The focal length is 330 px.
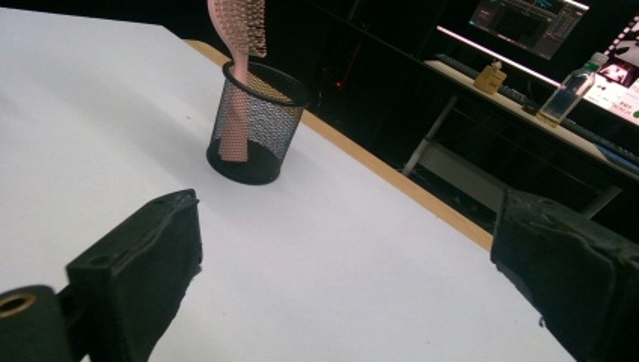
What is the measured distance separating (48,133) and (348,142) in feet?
1.358

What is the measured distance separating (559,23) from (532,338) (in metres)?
1.444

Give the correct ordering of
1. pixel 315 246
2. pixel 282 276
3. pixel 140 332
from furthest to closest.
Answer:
pixel 315 246 > pixel 282 276 > pixel 140 332

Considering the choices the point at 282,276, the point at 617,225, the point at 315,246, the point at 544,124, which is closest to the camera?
the point at 282,276

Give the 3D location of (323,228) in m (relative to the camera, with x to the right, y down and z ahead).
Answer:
(0.004, 0.048, 0.331)

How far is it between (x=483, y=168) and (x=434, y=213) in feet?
4.351

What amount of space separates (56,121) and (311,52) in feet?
4.629

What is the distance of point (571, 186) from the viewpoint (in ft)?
4.794

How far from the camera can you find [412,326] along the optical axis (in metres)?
0.274

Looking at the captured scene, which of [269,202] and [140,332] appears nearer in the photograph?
[140,332]

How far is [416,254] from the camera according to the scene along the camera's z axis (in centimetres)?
36.0

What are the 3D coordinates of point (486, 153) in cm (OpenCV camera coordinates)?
(82.7, -13.7, 161.5)

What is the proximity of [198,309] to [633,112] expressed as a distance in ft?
5.608

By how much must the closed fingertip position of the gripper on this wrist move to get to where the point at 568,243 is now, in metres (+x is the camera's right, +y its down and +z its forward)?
(0.042, 0.006, -0.046)

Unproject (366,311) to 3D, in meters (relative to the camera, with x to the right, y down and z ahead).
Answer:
(0.040, 0.107, 0.269)

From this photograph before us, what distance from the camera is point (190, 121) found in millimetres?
394

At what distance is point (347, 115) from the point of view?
214.3 centimetres

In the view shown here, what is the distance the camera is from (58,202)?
23.5 centimetres

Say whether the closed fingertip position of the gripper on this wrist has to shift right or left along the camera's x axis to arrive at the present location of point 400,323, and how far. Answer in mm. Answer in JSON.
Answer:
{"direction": "right", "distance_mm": 59}

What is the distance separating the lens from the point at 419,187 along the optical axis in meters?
0.540

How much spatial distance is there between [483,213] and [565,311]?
6.856 feet

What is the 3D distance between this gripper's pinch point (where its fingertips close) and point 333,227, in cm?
23.2

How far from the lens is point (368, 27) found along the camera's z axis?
6.298 ft

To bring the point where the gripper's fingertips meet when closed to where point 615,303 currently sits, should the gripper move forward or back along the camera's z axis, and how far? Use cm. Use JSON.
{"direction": "back", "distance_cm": 5.4}

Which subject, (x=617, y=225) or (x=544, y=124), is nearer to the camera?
(x=544, y=124)

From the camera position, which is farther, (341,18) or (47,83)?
(341,18)

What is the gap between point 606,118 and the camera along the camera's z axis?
51.56 inches
